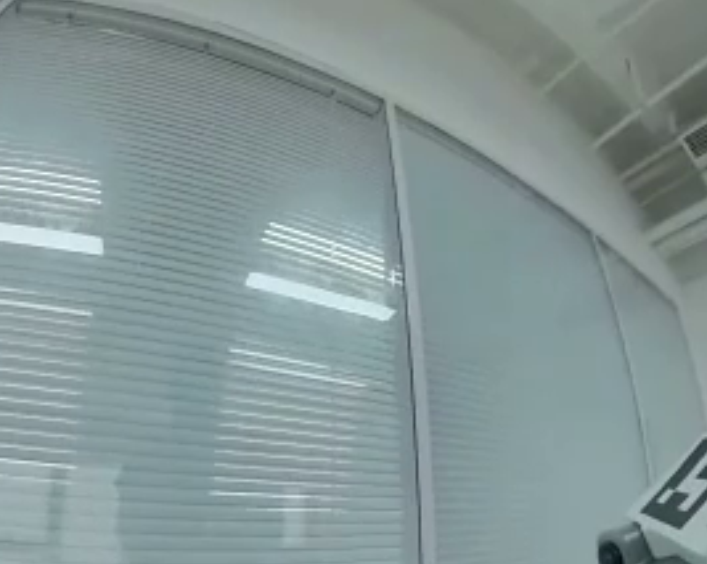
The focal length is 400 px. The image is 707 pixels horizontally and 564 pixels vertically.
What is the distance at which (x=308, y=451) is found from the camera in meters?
0.60

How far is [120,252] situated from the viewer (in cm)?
64.0

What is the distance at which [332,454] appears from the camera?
0.62 meters

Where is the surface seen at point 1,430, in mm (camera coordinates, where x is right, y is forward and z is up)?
(-482, 413, -162)

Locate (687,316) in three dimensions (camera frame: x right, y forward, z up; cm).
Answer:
(219.1, 226.4, -7.0)

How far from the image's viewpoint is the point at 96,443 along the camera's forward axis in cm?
46.5

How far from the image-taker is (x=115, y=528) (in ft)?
1.35

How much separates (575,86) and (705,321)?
1.71m

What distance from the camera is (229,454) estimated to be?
0.54m

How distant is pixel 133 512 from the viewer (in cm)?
43.6

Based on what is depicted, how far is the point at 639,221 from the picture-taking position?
8.075 feet

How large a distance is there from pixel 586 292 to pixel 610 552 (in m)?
1.51

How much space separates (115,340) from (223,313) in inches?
7.17

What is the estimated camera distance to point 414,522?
617mm

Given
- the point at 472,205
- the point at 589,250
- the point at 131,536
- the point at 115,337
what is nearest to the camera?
the point at 131,536

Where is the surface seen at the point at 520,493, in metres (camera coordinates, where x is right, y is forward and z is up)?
(0.390, 0.779, -0.458)

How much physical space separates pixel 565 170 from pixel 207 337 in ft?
6.49

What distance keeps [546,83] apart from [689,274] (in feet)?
5.21

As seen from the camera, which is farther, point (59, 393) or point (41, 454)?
point (59, 393)

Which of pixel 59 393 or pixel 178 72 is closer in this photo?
pixel 59 393

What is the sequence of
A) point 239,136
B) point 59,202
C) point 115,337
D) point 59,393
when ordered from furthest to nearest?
point 239,136
point 59,202
point 115,337
point 59,393

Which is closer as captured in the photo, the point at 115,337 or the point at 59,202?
the point at 115,337

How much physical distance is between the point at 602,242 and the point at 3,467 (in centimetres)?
220.4
